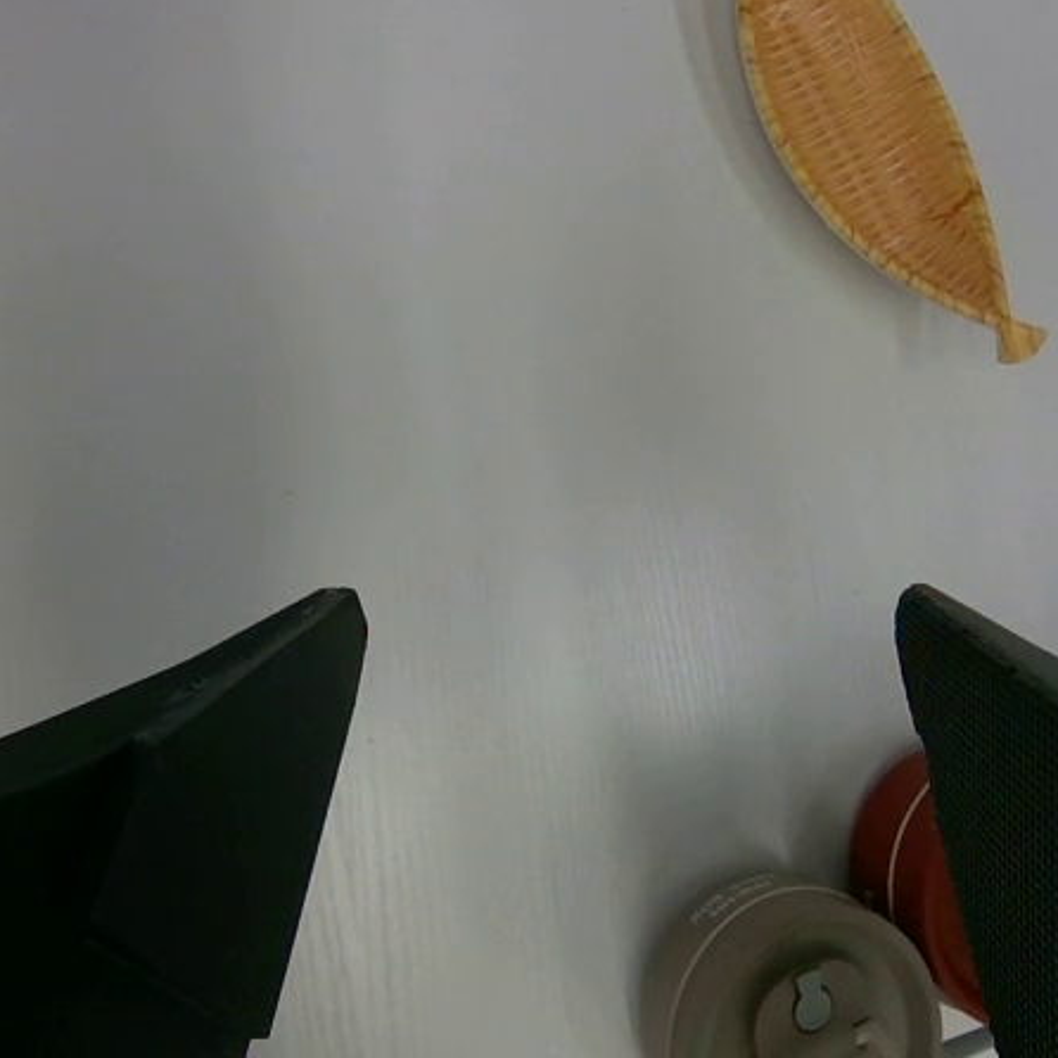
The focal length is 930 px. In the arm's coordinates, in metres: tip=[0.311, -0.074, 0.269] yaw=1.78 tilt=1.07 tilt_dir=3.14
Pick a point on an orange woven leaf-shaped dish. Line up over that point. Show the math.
Orange woven leaf-shaped dish: at (864, 126)
Where the gripper would land: (410, 627)
Gap right in the picture: about 0.220 m
Gap up in the picture: about 0.258 m
Picture right, in the arm's axes = (cos(yaw), sin(yaw)) = (cos(1.78), sin(1.78)) = (-0.208, 0.978)
Picture up, in the arm's axes = (-sin(yaw), cos(yaw)) = (-0.978, -0.208)
Move = gap right * picture right + gap up * picture up = 0.220 * (-0.208, 0.978) + 0.258 * (-0.978, -0.208) = (-0.298, 0.161) m
Target = tip + move = (0.311, -0.074) + (-0.298, 0.161) = (0.013, 0.087) m
Length of the move = sqrt((-0.298)^2 + 0.161^2) = 0.339 m
Lined up already (within 0.02 m)? 0.339 >= 0.02, so no
